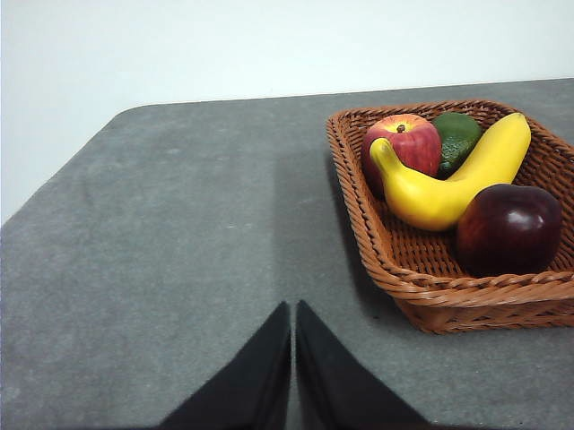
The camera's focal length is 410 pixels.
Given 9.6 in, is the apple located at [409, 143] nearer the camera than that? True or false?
false
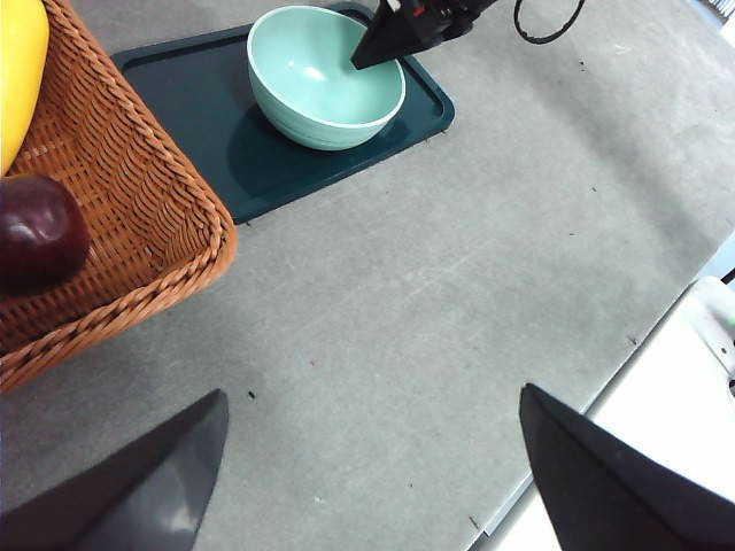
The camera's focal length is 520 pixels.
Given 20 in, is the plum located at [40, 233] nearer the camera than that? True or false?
true
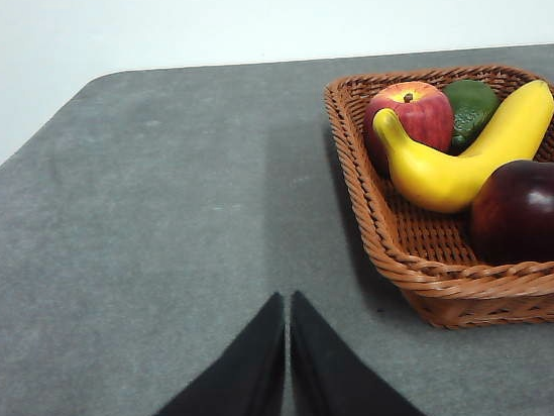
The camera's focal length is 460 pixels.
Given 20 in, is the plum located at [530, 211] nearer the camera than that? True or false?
true
